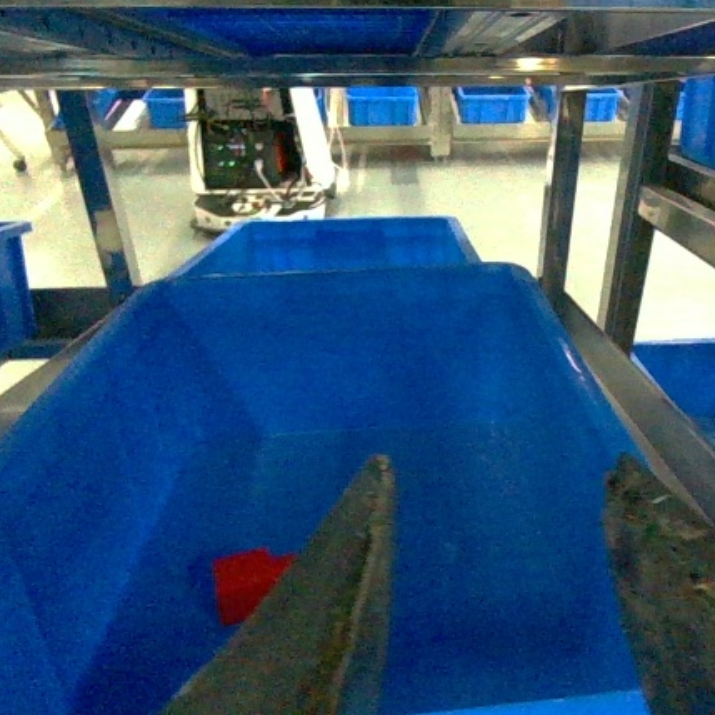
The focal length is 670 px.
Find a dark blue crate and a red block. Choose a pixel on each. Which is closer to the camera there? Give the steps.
Dark blue crate: pixel (339, 244), depth ≈ 106.1 cm
Red block: pixel (247, 574), depth ≈ 44.8 cm
Comparison: 44.8 < 106.1
Closer to the camera: red block
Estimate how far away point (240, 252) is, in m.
0.964
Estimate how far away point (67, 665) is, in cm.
38.1
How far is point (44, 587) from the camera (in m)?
0.362
